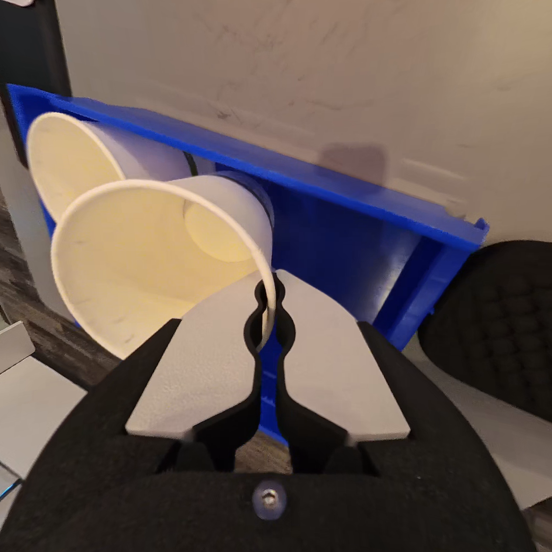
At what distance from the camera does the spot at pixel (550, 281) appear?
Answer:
Its depth is about 190 mm.
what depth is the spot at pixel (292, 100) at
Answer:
Depth: 223 mm.
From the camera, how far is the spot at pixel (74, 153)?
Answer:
I'd say 188 mm.
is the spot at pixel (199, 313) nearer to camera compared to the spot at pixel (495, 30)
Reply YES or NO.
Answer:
YES.
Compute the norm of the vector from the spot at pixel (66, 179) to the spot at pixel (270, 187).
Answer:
Roughly 149 mm in a straight line.
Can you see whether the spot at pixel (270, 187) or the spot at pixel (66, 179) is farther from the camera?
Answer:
I think the spot at pixel (270, 187).
